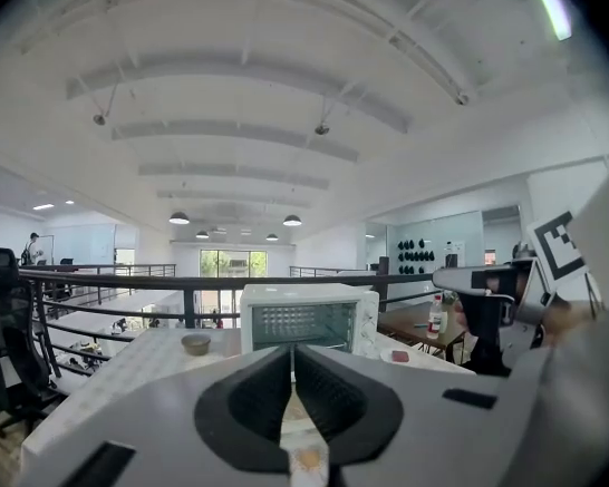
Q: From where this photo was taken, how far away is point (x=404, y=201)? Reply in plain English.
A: Point (x=404, y=201) appears at a camera distance of 281.9 centimeters.
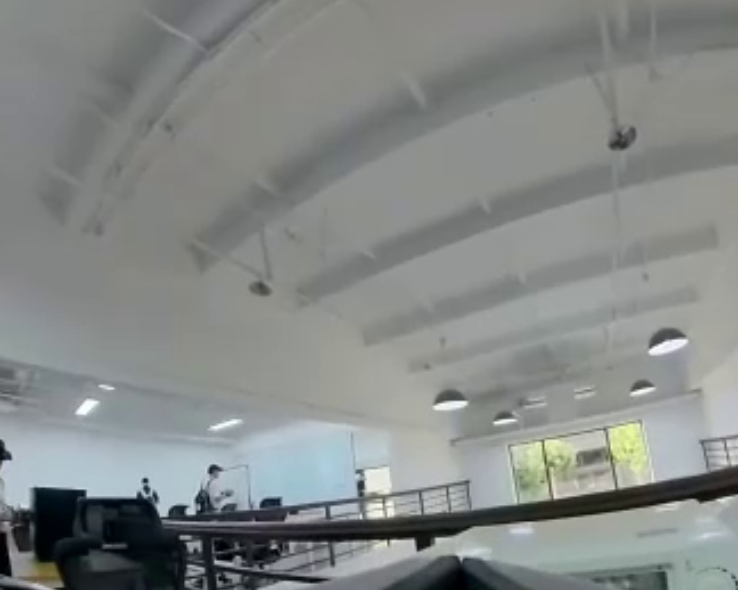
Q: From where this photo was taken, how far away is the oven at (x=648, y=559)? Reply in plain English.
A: The oven at (x=648, y=559) appears at a camera distance of 19.1 centimeters.
